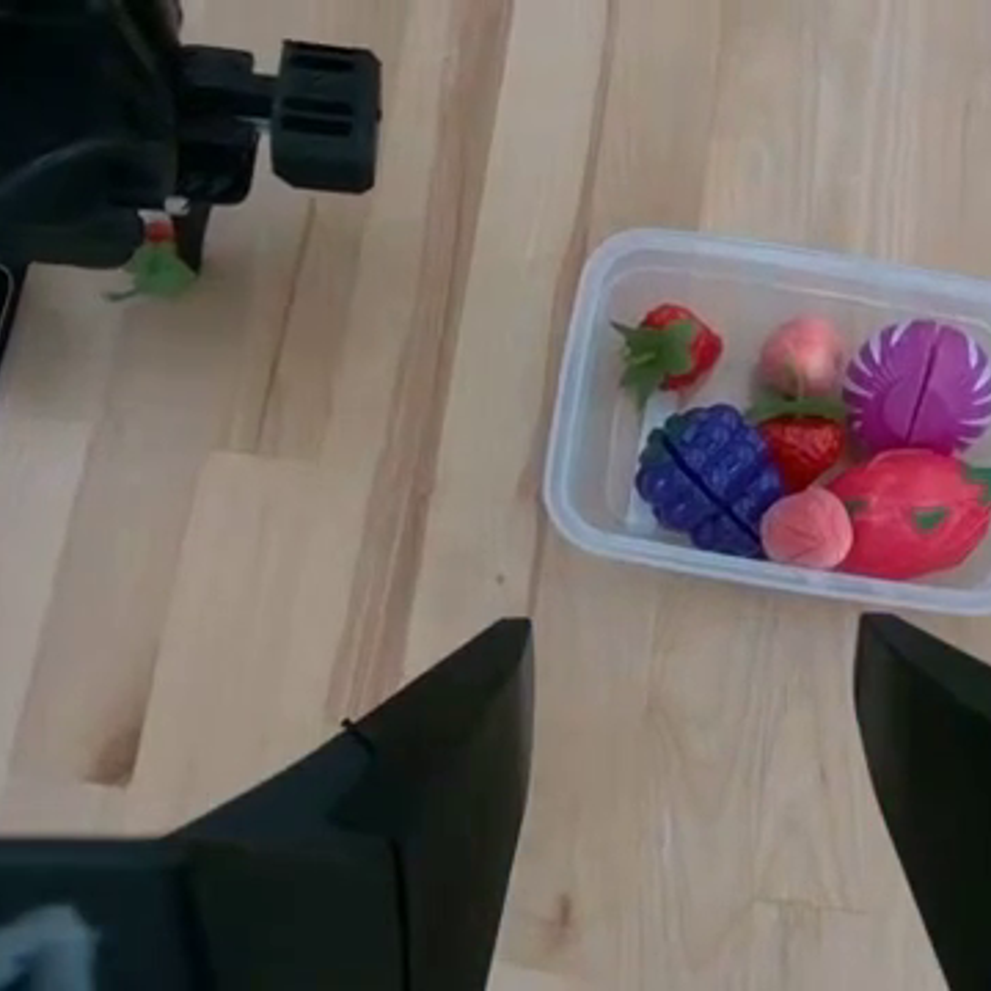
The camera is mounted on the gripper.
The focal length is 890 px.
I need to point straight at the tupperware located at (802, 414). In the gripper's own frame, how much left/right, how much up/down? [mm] 61 mm to the right; 31 mm down
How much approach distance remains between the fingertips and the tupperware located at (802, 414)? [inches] about 9.0 in
